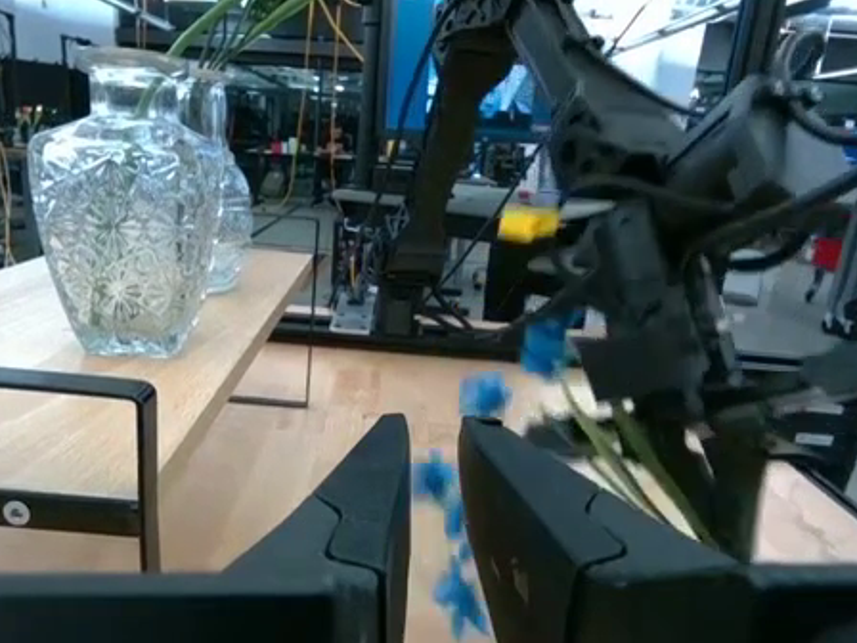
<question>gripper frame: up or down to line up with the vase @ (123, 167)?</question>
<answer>up</answer>
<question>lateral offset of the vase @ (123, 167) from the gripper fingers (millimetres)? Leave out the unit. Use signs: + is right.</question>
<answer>-109</answer>
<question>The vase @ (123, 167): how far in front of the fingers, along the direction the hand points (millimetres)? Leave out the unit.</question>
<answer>154</answer>
